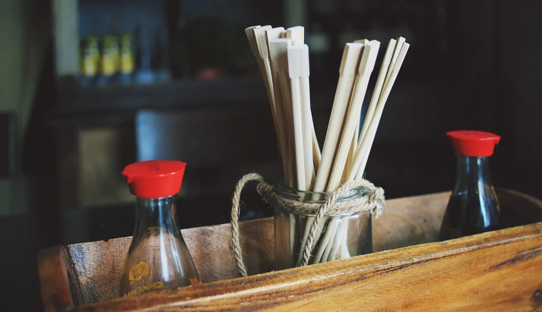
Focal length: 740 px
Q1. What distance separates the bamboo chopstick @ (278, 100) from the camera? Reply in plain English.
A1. Roughly 601mm from the viewpoint.

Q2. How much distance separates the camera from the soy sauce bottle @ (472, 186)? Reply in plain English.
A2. Close to 701mm.

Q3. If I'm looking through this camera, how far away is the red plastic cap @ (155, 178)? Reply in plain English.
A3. Depth: 548mm.

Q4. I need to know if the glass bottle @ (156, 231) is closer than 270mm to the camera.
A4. no

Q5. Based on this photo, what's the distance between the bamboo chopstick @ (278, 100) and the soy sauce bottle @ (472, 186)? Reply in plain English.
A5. Estimated: 222mm.

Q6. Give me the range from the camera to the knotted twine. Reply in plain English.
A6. Approximately 596mm.

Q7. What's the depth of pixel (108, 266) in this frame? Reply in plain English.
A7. The camera is 656mm from pixel (108, 266).

